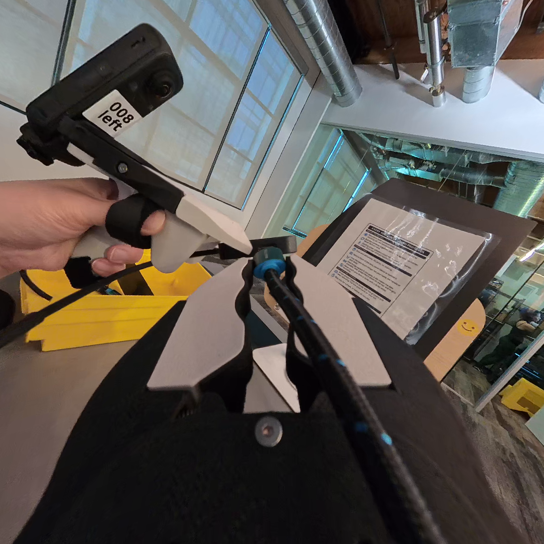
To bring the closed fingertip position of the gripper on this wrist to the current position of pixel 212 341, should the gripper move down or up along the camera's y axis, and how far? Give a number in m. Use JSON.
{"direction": "down", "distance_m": 0.030}

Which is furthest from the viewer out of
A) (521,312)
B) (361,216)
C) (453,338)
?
(521,312)

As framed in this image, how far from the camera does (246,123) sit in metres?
3.049

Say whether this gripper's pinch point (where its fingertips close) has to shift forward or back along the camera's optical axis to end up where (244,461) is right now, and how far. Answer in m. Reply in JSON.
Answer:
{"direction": "back", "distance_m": 0.099}

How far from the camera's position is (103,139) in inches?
5.89

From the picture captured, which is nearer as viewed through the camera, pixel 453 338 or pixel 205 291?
pixel 205 291

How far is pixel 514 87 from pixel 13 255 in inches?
134.81

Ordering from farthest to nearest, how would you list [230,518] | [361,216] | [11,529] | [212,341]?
1. [361,216]
2. [11,529]
3. [212,341]
4. [230,518]

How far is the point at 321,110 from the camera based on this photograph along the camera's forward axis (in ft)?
10.385

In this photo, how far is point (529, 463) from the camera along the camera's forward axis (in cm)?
227.4

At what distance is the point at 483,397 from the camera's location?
2894 millimetres

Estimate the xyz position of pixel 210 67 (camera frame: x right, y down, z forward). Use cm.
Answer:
(-67.5, -223.0, 249.0)

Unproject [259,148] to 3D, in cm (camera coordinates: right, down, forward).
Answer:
(-18.6, -181.4, 336.3)

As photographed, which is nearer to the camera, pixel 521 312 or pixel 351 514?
pixel 351 514

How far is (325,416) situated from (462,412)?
3.741 meters

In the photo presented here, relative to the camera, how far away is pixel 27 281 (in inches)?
12.80

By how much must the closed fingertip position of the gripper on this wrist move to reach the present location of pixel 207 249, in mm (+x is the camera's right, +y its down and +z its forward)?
(-58, -14, 64)

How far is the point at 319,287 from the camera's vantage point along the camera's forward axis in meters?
0.102

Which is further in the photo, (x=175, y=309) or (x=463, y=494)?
(x=175, y=309)

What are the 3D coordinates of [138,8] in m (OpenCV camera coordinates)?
(-1.151, -2.269, 1.962)

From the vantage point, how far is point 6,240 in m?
0.146

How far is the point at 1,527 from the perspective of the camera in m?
0.180

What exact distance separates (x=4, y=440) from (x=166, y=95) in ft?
1.170

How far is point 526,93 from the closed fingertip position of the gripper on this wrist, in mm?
3272

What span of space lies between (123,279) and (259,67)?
3430 mm

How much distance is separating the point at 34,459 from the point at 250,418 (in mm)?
317

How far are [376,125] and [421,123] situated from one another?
50.0 centimetres
